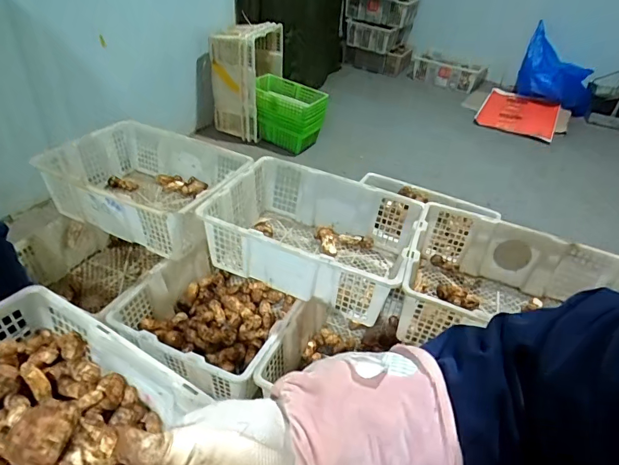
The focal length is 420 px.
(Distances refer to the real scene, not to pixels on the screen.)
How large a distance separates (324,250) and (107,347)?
0.642m

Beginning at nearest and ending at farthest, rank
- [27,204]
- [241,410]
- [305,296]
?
[241,410]
[305,296]
[27,204]

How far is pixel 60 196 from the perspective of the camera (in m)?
1.143

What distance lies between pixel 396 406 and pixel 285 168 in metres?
0.947

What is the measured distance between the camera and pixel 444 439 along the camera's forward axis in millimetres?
317

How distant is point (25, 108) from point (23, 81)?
3.30 inches

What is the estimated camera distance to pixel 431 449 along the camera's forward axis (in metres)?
0.314

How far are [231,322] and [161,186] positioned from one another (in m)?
0.518

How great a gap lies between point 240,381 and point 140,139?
925 millimetres

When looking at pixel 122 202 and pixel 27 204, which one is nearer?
pixel 122 202

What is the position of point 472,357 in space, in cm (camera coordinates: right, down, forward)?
(13.3, 10.2, 34.0)

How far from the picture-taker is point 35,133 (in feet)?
4.303

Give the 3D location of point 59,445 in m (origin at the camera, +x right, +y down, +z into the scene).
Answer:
(-0.163, 0.140, 0.273)

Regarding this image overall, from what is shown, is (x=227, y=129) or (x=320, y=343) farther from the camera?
(x=227, y=129)

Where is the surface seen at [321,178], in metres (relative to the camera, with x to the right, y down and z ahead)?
(0.033, -0.151, 1.170)

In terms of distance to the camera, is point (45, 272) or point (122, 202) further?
point (45, 272)

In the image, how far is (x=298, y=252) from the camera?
2.853 feet

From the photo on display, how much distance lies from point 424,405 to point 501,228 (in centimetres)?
80.9

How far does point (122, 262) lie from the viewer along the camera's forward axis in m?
1.275

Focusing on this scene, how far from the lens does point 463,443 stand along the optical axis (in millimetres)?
321

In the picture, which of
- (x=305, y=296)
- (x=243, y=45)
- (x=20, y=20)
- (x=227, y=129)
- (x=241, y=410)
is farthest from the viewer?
(x=227, y=129)

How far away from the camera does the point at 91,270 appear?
1.248 metres

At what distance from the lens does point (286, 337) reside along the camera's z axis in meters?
0.935
